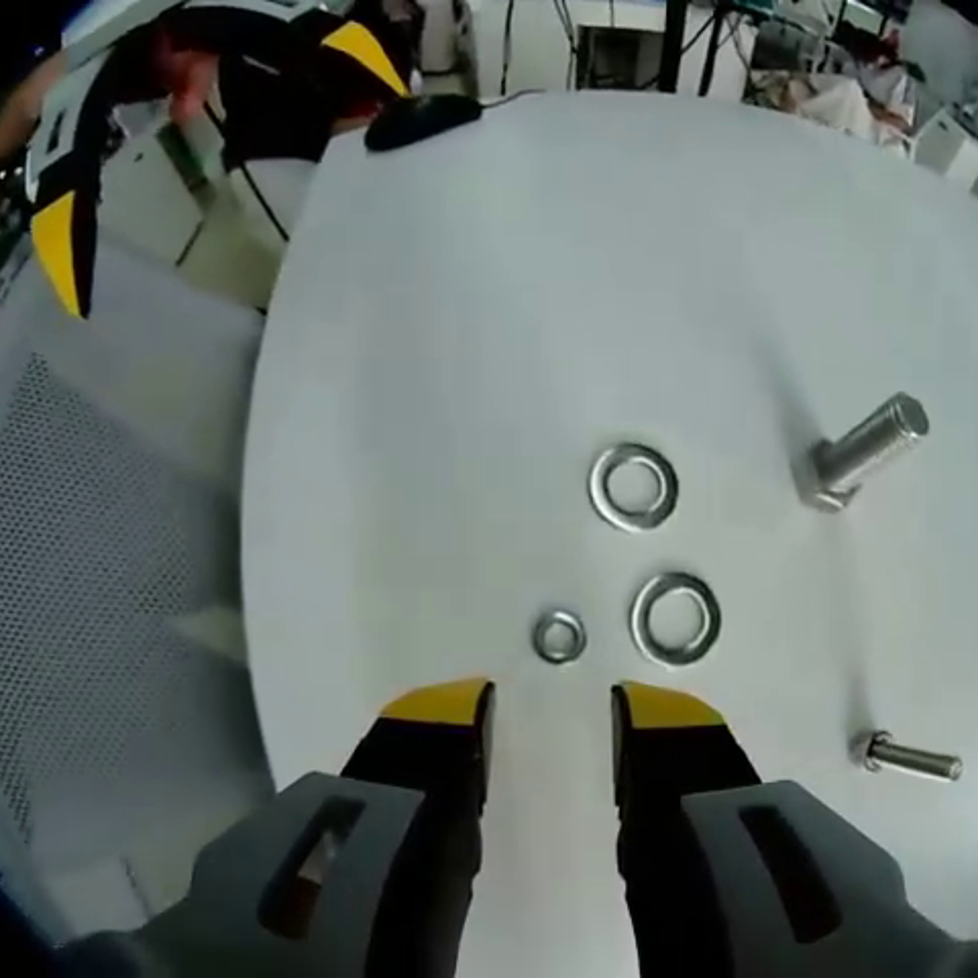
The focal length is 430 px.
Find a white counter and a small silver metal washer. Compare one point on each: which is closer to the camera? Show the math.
White counter: pixel (475, 304), depth: about 19.8 cm
Small silver metal washer: pixel (559, 636), depth: about 14.9 cm
Comparison: 14.9 < 19.8
Closer to the camera: small silver metal washer
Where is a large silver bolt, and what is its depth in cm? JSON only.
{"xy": [864, 451], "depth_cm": 12.3}
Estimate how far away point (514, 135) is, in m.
0.263
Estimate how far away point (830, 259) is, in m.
0.209
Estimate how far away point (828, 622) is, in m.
0.143
